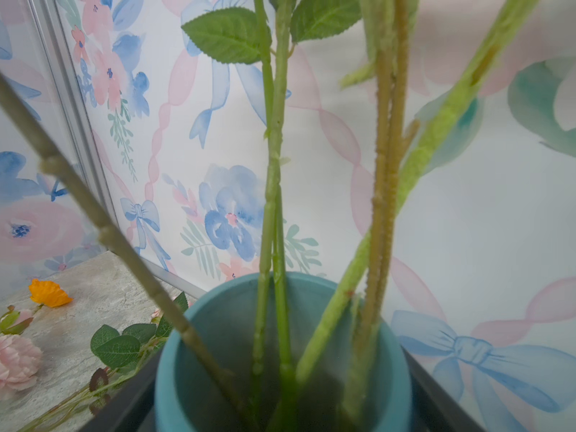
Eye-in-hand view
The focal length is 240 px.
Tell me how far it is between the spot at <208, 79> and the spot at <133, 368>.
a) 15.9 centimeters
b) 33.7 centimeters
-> b
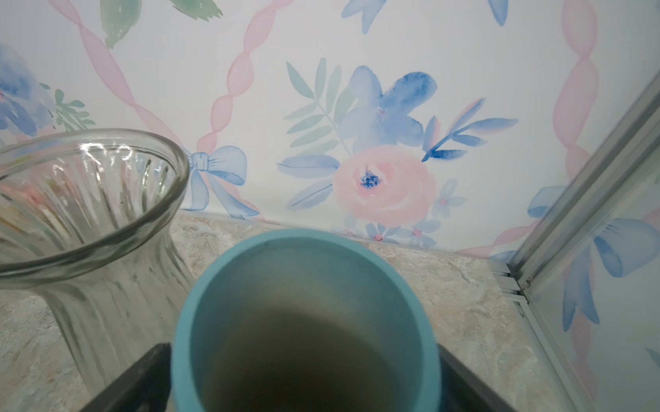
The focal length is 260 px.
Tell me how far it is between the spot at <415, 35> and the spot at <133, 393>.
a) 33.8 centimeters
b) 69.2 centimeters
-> a
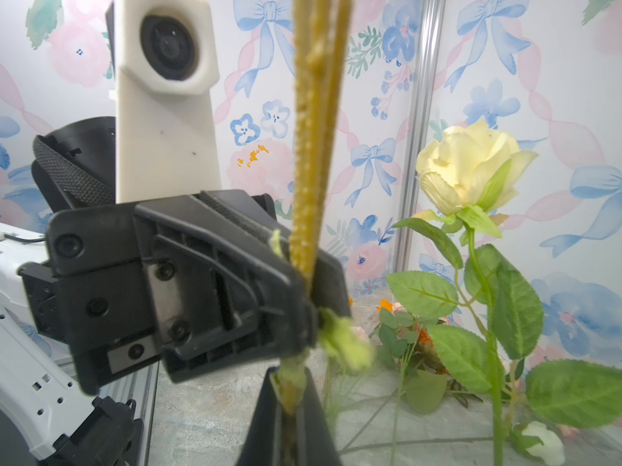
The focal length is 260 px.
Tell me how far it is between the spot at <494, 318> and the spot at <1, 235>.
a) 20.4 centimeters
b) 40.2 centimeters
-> b
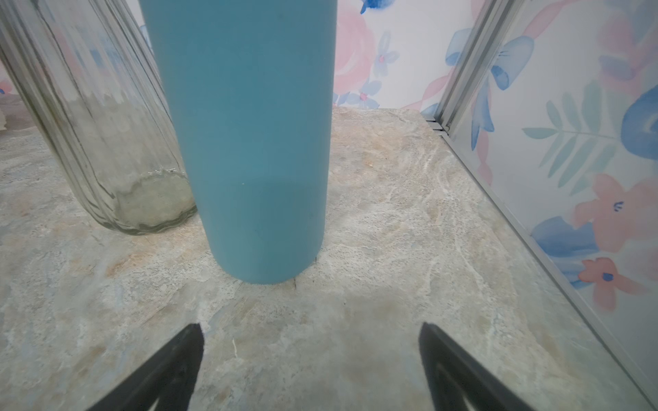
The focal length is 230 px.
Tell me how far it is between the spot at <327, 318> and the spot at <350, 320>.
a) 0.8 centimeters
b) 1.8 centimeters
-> b
